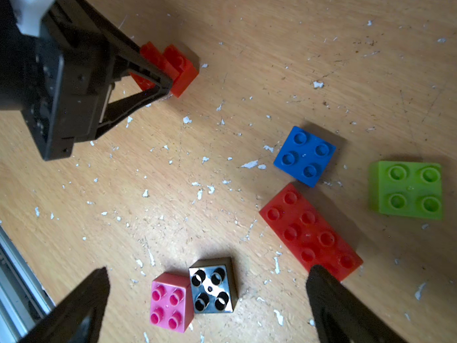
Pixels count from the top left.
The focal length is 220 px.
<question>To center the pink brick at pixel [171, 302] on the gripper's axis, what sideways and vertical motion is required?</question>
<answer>To line the gripper up with the pink brick at pixel [171, 302] in its own frame, it should move 2.4 cm to the left and 8.8 cm down.</answer>
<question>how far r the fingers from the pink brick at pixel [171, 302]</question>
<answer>I'd put it at 10.2 cm.</answer>
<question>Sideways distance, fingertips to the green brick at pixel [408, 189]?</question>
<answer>Approximately 12.7 cm to the right.</answer>
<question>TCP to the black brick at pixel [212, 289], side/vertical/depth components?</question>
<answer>Move the gripper 0.8 cm to the right, 7.4 cm down and 4.6 cm forward.</answer>
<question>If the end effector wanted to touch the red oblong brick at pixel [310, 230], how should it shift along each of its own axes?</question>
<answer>The TCP reaches the red oblong brick at pixel [310, 230] after a tool-frame translation of 7.4 cm to the right, 2.5 cm down and 5.2 cm forward.</answer>
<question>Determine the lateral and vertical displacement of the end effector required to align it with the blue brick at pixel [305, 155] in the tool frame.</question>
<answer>Just 7.3 cm to the right and 1.5 cm up.</answer>
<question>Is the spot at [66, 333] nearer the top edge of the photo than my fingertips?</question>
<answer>No.</answer>
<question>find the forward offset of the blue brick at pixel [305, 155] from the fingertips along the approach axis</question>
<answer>Roughly 7.9 cm.</answer>
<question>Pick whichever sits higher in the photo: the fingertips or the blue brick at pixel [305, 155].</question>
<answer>In the photo, the blue brick at pixel [305, 155] appears higher than the fingertips.</answer>
